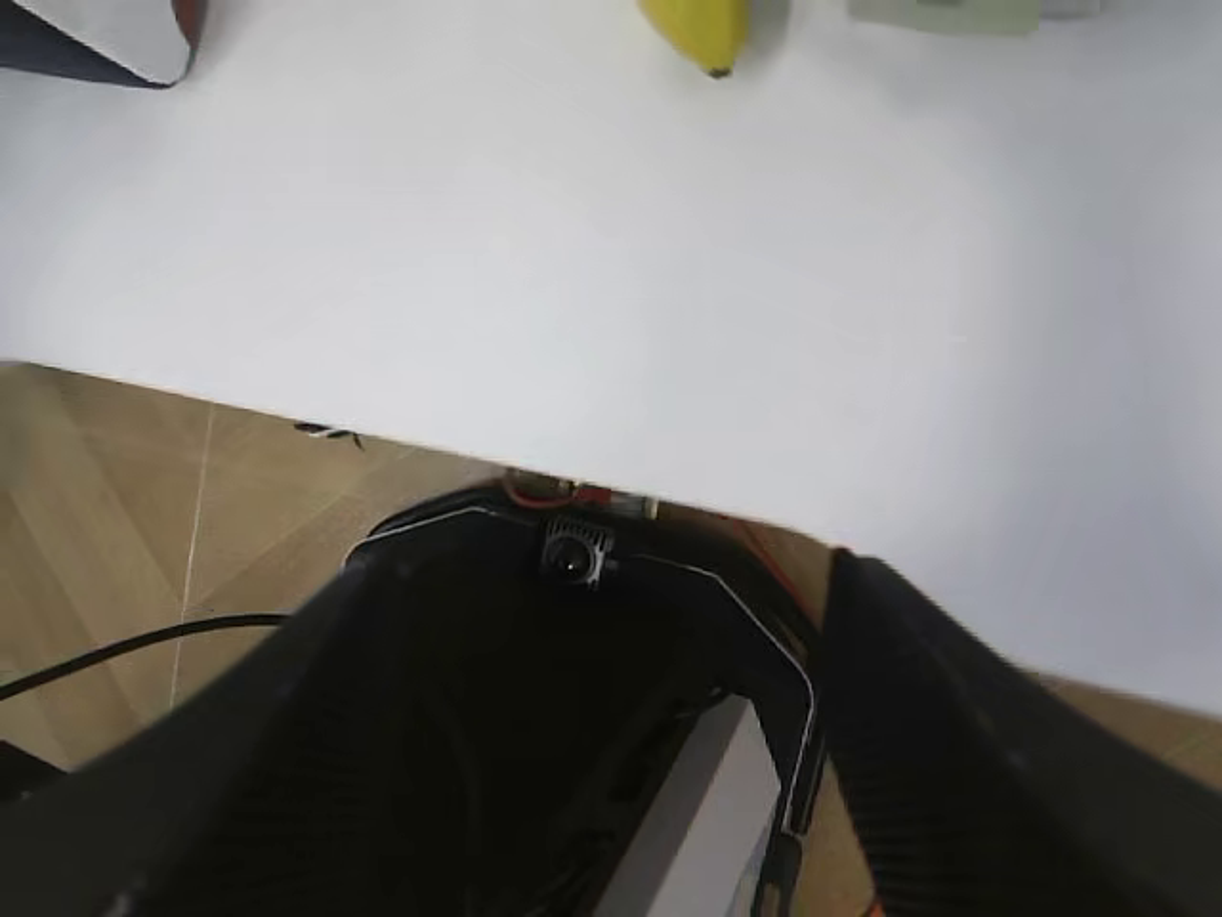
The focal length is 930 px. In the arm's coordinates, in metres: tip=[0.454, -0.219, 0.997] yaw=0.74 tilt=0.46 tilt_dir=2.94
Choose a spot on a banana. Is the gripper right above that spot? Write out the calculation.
Banana: pixel (707, 29)
Going straight down, the gripper lands at: (759, 469)
Offset right in the picture ≈ -0.015 m
Offset up in the picture ≈ 0.132 m
Picture right, in the arm's axes = (cos(yaw), sin(yaw)) = (cos(0.74), sin(0.74)) = (0.738, 0.674)
Picture up, in the arm's axes = (-sin(yaw), cos(yaw)) = (-0.674, 0.738)
Move = offset right × picture right + offset up × picture up = -0.015 × (0.738, 0.674) + 0.132 × (-0.674, 0.738) = (-0.100, 0.087) m
New position = tip + move = (0.454, -0.219) + (-0.100, 0.087) = (0.354, -0.132) m
Distance to move = √((-0.100)² + 0.087²) = 0.133 m
Lined up (within 0.02 m)? 0.133 ≥ 0.02, so no
